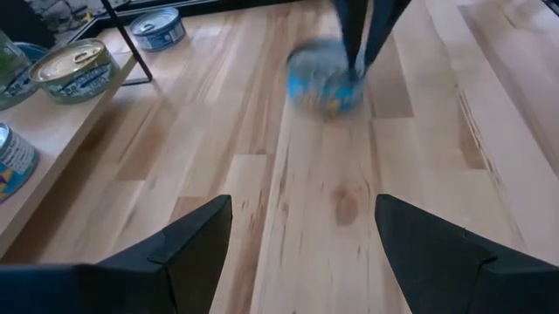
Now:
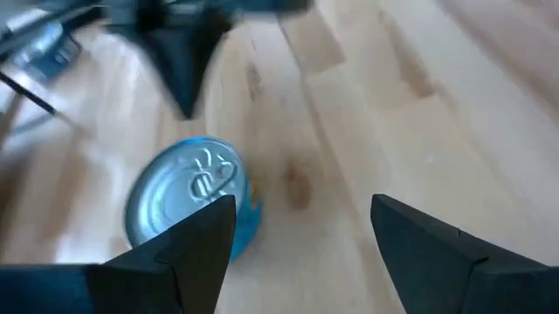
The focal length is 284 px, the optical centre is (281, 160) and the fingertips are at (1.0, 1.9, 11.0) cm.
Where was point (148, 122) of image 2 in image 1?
[231, 111]
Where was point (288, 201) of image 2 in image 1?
[334, 216]
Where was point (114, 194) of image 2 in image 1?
[188, 163]
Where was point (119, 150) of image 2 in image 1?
[201, 126]
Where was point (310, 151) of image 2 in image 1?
[363, 180]
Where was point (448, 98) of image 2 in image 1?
[496, 176]
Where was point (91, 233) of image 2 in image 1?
[163, 189]
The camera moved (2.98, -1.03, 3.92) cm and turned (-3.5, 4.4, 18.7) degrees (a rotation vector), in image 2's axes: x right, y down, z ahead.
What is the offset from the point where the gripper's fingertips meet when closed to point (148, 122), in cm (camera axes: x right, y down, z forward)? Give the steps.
Same point in image 1: (231, 111)
Lens distortion: small
Corrected for the turn = (231, 111) rotated by (3.5, -4.4, -18.7) degrees = (191, 115)
Disparity in x = 191 - 148 = 43 px
Pixels from centre = 191 - 281 = -90 px
Depth = (focal length × move right - pixels from centre × move ahead) / disparity = (284 × 2.98 - (-90) × 3.92) / 43 = (846.32 - (-352.8)) / 43 = 1199.12 / 43 = 27.9 cm
Right of the camera = (x - centre x) × depth / focal length = (148 - 281) × 27.9 / 284 = -13.1 cm
Down from the camera = (y - centre y) × depth / focal length = (122 - 160) × 27.9 / 284 = -3.7 cm
From the fingertips = (right, down, depth) - fingertips = (-13.1, -3.7, 27.9) - (1.0, 1.9, 11.0) = (-14.1, -5.6, 16.9) cm
Would closing now pinch that exact spot? no
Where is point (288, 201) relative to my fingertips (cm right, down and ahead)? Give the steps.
Same point in image 1: (334, 216)
Lens distortion: small
Corrected for the turn = (334, 216) rotated by (3.5, -4.4, -18.7) degrees = (324, 182)
Disparity in x = 324 - 288 = 36 px
Pixels from centre = 324 - 281 = 43 px
Depth = (focal length × move right - pixels from centre × move ahead) / disparity = (284 × 2.98 - 43 × 3.92) / 36 = (846.32 - 168.56) / 36 = 677.76 / 36 = 18.8 cm
Right of the camera = (x - centre x) × depth / focal length = (288 - 281) × 18.8 / 284 = 0.5 cm
Down from the camera = (y - centre y) × depth / focal length = (201 - 160) × 18.8 / 284 = 2.7 cm
From the fingertips = (right, down, depth) - fingertips = (0.5, 2.7, 18.8) - (1.0, 1.9, 11.0) = (-0.5, 0.8, 7.8) cm
Would closing now pinch that exact spot? no
